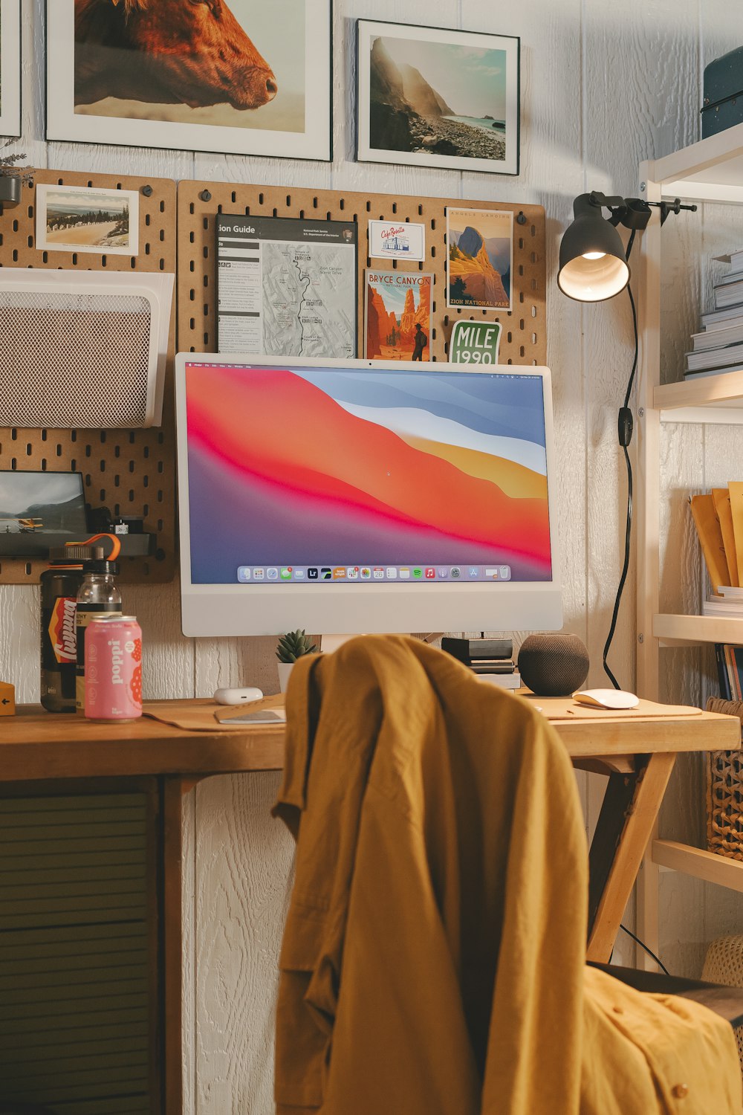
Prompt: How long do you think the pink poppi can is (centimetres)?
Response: 14 cm

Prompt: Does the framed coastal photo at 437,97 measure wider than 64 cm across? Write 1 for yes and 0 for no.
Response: 0

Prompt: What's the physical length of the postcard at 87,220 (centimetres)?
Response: 16 cm

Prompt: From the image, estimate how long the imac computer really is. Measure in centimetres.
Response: 57 cm

